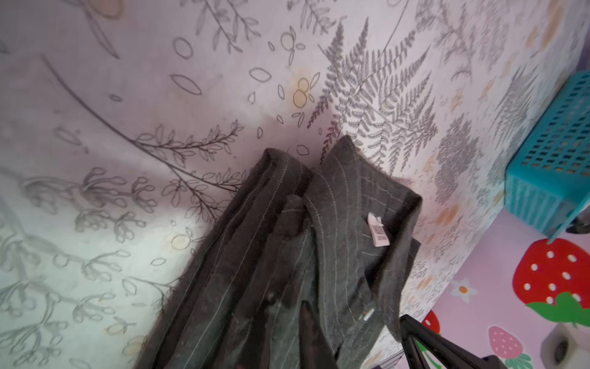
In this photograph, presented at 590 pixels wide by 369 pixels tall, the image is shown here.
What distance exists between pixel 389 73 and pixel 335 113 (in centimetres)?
4.9

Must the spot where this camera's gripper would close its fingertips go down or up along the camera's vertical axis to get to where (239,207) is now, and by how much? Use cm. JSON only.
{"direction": "up", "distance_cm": 4.4}

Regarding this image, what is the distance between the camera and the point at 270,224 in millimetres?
107

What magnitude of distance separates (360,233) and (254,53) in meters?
0.11

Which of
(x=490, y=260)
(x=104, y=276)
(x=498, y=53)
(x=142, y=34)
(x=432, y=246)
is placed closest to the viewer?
(x=142, y=34)

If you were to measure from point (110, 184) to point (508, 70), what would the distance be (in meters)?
0.37

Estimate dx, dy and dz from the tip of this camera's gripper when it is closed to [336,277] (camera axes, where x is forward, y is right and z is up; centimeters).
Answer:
(2.5, 2.9, 0.6)

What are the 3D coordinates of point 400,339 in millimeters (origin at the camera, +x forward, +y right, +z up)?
(234, 130, -155)

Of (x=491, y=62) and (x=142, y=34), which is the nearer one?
(x=142, y=34)

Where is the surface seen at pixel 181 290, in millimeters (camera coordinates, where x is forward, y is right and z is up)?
(116, -59, -51)

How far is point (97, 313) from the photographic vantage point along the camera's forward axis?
0.321 ft

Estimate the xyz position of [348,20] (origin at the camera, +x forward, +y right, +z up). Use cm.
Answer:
(10.4, 3.1, 8.2)

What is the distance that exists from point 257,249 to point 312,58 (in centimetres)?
9.4

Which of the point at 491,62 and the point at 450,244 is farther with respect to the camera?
the point at 450,244

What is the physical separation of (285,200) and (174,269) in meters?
0.07

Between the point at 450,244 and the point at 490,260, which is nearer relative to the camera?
the point at 450,244

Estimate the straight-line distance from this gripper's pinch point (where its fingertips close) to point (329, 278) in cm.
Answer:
3.2

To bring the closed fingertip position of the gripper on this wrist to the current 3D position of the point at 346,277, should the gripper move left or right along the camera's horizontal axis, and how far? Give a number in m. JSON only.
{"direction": "right", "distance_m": 0.038}

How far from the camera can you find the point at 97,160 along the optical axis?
0.07 meters

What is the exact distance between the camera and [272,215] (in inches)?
4.17

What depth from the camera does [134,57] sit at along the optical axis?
69mm

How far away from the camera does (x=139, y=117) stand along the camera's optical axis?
0.08 metres

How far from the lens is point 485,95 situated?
222mm

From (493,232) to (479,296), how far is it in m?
0.17

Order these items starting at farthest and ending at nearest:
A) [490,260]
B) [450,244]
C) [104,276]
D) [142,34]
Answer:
[490,260]
[450,244]
[104,276]
[142,34]

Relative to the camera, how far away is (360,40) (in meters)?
0.11

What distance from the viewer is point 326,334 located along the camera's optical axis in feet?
0.42
